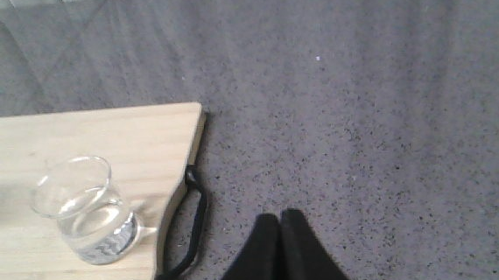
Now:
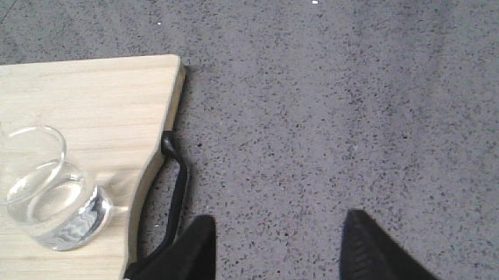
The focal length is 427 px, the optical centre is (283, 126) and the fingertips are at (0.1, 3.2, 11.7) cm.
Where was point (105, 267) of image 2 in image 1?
[136, 277]
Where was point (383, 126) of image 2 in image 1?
[378, 159]
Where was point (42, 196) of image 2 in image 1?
[86, 216]
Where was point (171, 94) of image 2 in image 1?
[193, 134]
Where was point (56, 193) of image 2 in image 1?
[97, 215]
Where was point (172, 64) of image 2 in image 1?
[195, 110]
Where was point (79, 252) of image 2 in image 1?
[113, 265]
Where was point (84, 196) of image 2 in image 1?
[121, 217]
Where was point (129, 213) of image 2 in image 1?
[157, 233]
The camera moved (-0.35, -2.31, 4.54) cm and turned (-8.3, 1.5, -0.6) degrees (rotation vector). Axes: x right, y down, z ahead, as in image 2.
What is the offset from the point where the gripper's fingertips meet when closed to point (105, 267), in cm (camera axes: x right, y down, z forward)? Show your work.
Match in image 1: (136, 277)
Lens distortion: small
With the camera's turn undone = (136, 277) rotated by (8.3, -1.5, 0.6) degrees = (128, 210)
Disparity in y = 210 - 267 = -57 px
Pixels from centre = 210 - 126 = 84 px
Depth = (focal length · move down - pixels from centre · move ahead) / disparity = (427 · (-2.31) - 84 · 4.54) / (-57) = (-986.37 - 381.36) / (-57) = -1367.73 / (-57) = 24.0 cm
Right of the camera ≈ -9.9 cm
Down from the camera ≈ 7.8 cm
Offset = (right, down, depth) - fingertips = (-9.9, 7.8, 24.0) - (0.1, 3.2, 11.7) = (-10.0, 4.6, 12.3) cm
Between the fingers? no
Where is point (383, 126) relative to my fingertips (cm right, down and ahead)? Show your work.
Match in image 1: (378, 159)
Lens distortion: small
With the camera's turn undone = (378, 159) rotated by (8.3, -1.5, 0.6) degrees = (366, 98)
Disparity in y = 98 - 126 = -28 px
Pixels from centre = 98 - 126 = -28 px
Depth = (focal length · move down - pixels from centre · move ahead) / disparity = (427 · (-2.31) - (-28) · 4.54) / (-28) = (-986.37 - (-127.12)) / (-28) = -859.25 / (-28) = 30.7 cm
Right of the camera = (x - centre x) · depth / focal length = (383 - 283) · 30.7 / 427 = 7.2 cm
Down from the camera = (y - centre y) · depth / focal length = (126 - 126) · 30.7 / 427 = 0.0 cm
Offset = (right, down, depth) - fingertips = (7.2, 0.0, 30.7) - (0.1, 3.2, 11.7) = (7.1, -3.2, 19.0) cm
Between the fingers? no
